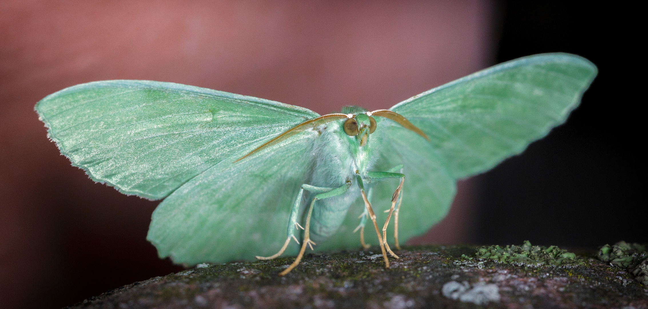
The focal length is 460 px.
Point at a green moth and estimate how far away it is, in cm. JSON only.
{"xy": [304, 154], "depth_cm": 4.3}
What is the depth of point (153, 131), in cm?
3.7
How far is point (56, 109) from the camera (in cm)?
3.4
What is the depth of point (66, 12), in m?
0.052
